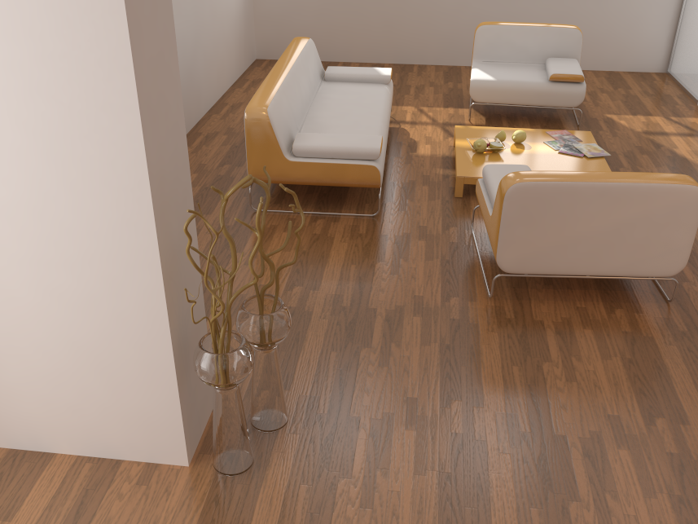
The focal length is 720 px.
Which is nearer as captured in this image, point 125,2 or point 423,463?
point 125,2

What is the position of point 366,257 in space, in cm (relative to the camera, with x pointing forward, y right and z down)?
(401, 9, -3)

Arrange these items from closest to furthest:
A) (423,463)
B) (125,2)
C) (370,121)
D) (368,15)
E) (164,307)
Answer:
(125,2) → (164,307) → (423,463) → (370,121) → (368,15)

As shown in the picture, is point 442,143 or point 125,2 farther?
point 442,143

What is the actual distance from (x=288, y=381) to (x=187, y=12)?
3667 millimetres

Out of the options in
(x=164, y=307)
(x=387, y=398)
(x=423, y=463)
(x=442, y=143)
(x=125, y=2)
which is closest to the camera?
(x=125, y=2)

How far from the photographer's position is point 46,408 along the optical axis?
2.56 metres

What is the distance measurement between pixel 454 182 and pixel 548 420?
238 cm

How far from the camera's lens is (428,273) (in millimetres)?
3866

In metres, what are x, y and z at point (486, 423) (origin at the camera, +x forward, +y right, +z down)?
(2.85, 0.54, 0.63)

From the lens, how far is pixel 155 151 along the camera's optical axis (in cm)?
211

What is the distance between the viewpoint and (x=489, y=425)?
2833 mm

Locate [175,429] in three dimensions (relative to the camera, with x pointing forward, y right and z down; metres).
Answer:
(2.54, -0.61, 0.59)

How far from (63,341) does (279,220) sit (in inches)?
84.4

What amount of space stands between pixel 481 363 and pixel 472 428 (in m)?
0.42

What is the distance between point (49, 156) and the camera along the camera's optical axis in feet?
6.79

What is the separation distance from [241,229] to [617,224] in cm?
210

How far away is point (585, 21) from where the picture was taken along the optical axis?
7.32 m

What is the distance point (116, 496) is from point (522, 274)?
2.34 m

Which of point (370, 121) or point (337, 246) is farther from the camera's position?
point (370, 121)

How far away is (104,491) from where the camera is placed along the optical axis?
251 cm

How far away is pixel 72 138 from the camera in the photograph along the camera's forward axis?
2.03 metres

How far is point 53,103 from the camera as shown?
6.52ft
